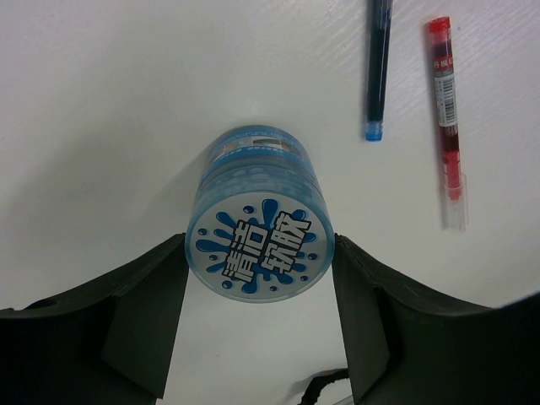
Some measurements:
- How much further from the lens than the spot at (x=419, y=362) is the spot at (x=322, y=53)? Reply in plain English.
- Approximately 11 centimeters.
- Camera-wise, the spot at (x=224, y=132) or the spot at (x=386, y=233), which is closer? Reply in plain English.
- The spot at (x=224, y=132), it seems.
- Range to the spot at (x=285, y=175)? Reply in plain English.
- Roughly 14 centimeters from the viewpoint.
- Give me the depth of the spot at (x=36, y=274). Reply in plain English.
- Looks like 22 centimeters.
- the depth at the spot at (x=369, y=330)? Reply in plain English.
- Around 9 centimeters.
